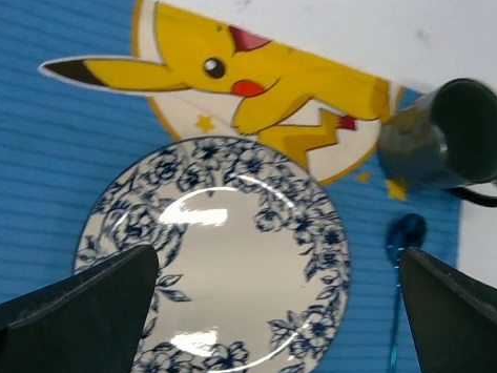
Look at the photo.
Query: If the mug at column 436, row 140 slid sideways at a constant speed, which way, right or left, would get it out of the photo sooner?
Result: right
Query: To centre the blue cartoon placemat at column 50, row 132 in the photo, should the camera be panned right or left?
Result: left
